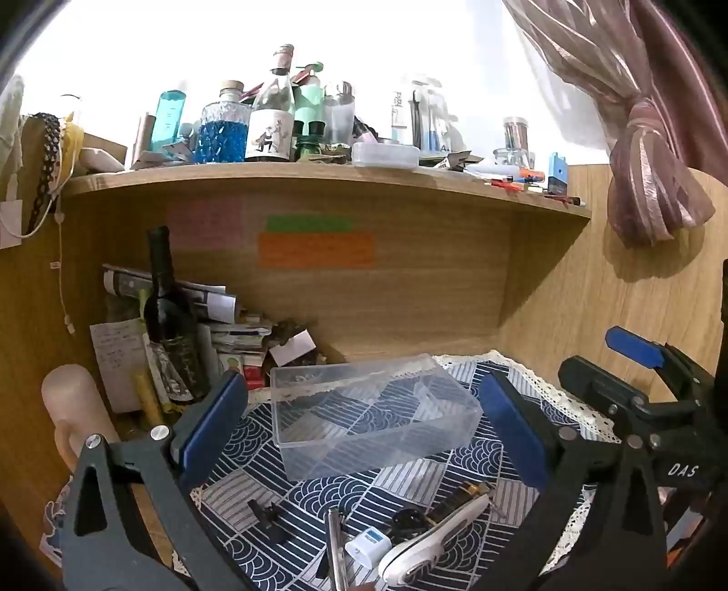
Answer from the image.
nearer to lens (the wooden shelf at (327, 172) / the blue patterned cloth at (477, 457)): The wooden shelf
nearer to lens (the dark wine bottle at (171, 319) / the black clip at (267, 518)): The black clip
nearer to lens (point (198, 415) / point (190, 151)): Point (198, 415)
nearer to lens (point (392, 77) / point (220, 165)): Point (220, 165)
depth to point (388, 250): 50.1 cm
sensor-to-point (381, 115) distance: 43.6 cm
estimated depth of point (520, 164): 38.6 cm
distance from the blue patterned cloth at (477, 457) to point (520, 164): 46.2 cm
